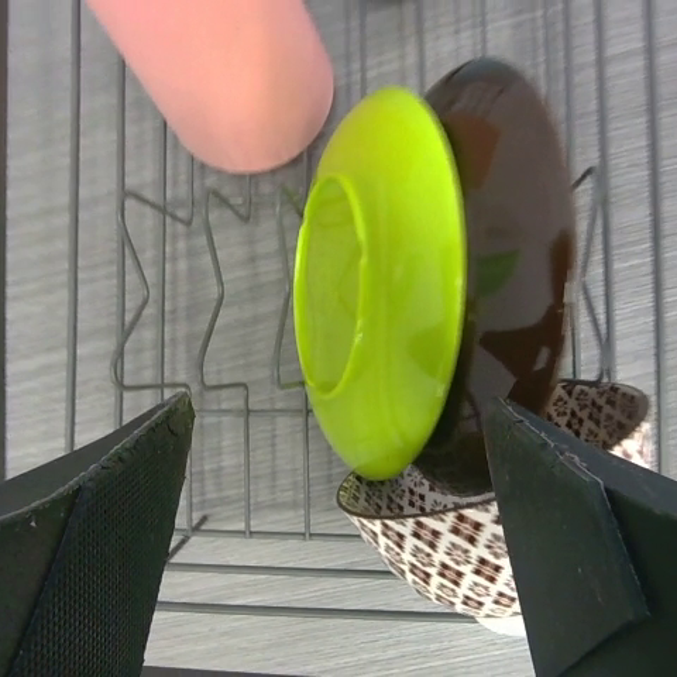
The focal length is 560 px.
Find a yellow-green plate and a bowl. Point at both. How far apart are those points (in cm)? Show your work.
Yellow-green plate: at (378, 282), depth ≈ 16.8 cm
Bowl: at (437, 539), depth ≈ 16.1 cm
Gap across the image ≈ 7.7 cm
Depth gap = 16.8 - 16.1 = 0.7 cm
Straight-line distance = sqrt(gap across the image^2 + depth gap^2) = sqrt(7.7^2 + 0.7^2) = 7.7 cm
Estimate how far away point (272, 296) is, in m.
0.300
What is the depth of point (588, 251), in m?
0.279
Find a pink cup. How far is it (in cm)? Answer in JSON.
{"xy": [234, 71], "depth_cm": 20.6}
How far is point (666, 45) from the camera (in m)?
0.282
